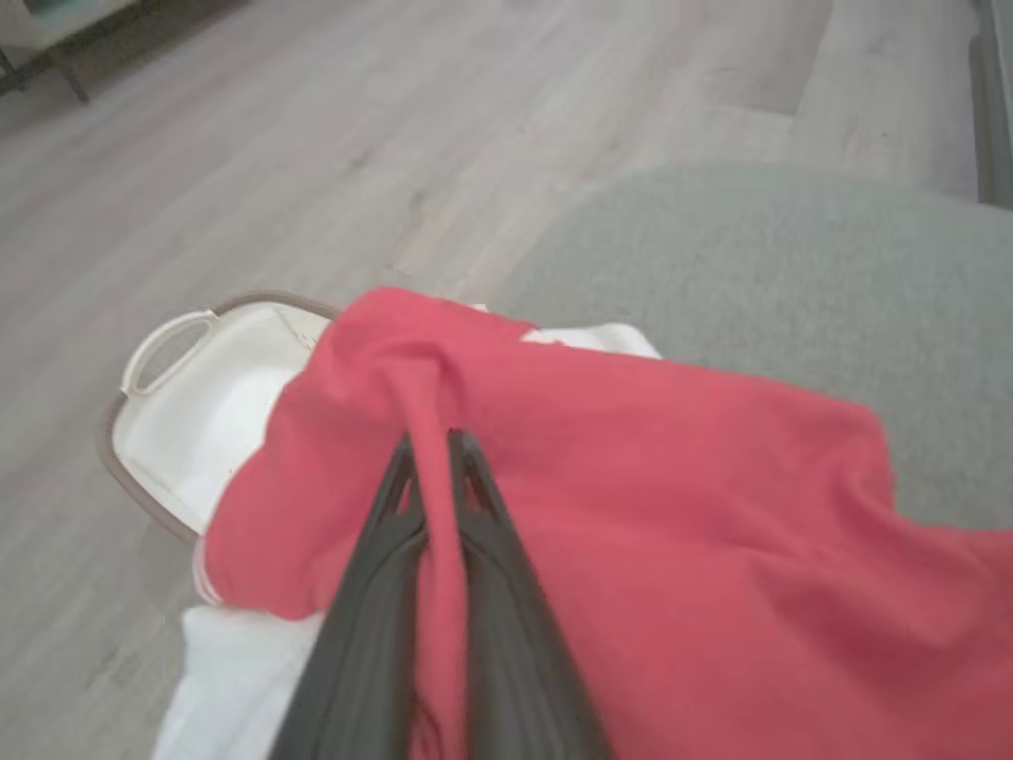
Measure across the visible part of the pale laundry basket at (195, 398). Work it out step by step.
Real span ~ 24.2 cm
Endpoints: (135, 500), (258, 293)
Apparent span = sqrt((258 - 135)**2 + (500 - 293)**2) = 241 px
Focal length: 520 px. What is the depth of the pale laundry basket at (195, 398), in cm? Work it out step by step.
Distance = focal length * real span / apparent span = 520 * 24.2 / 241 = 52.2 cm
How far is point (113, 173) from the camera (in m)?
1.05
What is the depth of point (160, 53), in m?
1.40
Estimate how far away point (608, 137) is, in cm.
90.6
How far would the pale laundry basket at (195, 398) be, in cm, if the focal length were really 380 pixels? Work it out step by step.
Distance = focal length * real span / apparent span = 380 * 24.2 / 241 = 38.2 cm
